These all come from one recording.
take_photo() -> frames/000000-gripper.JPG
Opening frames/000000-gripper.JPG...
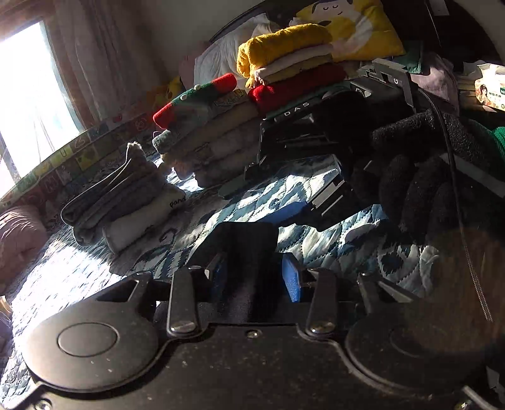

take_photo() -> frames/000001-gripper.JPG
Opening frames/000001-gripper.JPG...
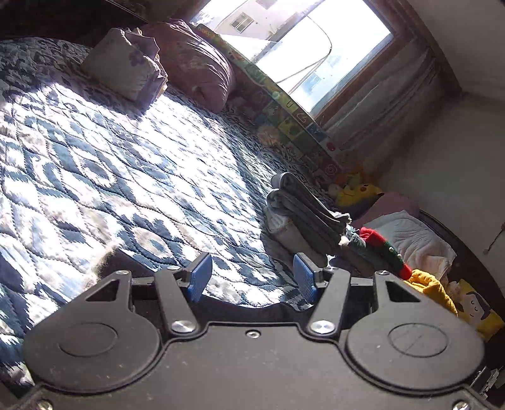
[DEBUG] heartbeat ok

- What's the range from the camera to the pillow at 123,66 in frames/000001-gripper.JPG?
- 48.6 centimetres
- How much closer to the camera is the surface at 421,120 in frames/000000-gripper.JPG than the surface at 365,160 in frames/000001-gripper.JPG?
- 180.8 centimetres
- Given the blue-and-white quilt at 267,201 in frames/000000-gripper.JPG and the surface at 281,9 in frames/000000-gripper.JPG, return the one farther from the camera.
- The surface at 281,9 in frames/000000-gripper.JPG
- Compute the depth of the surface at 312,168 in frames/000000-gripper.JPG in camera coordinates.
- 39.3 centimetres
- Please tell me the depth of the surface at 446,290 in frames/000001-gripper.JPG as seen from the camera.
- 69.5 centimetres
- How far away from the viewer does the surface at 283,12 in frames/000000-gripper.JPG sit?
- 82.5 centimetres
